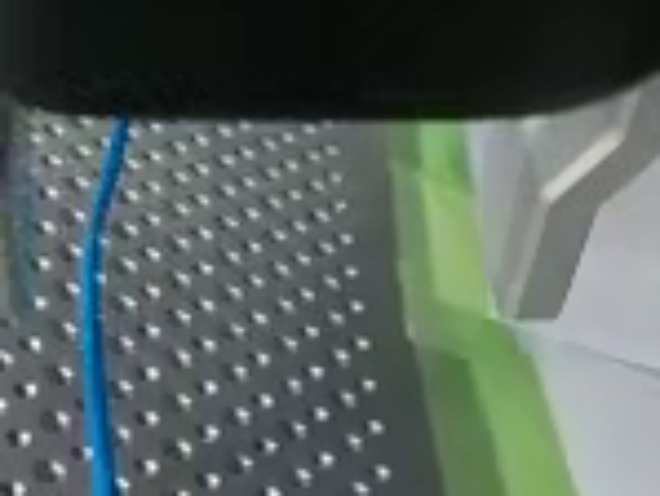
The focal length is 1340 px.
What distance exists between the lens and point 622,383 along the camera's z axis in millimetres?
540

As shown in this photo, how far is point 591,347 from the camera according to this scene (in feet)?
1.808

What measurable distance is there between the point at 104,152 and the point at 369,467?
6.46 inches

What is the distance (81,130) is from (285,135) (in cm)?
9.7

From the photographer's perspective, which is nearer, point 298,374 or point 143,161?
point 298,374

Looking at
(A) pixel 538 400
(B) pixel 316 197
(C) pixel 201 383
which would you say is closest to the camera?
(C) pixel 201 383

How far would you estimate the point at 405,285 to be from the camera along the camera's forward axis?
53.2 cm

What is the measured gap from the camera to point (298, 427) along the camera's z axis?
45.0 cm

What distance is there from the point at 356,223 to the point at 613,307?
11.6 centimetres

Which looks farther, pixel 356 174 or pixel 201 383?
pixel 356 174

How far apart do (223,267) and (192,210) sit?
32 millimetres

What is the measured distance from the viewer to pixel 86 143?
0.520 metres

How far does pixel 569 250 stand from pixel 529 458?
329mm

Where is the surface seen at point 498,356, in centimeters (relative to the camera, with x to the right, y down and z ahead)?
(6.3, 4.1, 52.2)

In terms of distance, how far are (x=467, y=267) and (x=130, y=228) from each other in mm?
145

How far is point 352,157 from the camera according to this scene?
589mm

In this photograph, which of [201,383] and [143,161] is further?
[143,161]

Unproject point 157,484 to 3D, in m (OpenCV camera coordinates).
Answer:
(-0.052, 0.072, 0.404)

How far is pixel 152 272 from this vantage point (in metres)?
0.478

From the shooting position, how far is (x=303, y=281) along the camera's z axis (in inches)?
20.01

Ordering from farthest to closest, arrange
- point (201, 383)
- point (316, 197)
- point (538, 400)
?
point (316, 197) → point (538, 400) → point (201, 383)

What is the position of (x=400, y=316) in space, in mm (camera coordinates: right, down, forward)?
(26, 26, 516)

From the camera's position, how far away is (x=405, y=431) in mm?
468
